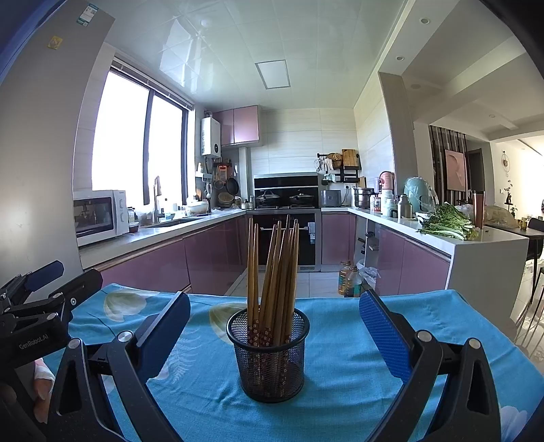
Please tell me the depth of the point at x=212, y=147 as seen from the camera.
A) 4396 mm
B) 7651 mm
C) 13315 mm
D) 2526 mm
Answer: D
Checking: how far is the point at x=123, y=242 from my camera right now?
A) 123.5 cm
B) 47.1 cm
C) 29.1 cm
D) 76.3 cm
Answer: D
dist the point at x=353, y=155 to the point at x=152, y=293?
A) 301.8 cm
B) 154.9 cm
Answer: A
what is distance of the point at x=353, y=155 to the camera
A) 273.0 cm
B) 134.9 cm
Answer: A
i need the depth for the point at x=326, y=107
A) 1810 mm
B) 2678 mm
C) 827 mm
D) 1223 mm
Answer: B
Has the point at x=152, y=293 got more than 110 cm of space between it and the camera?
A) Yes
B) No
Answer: B
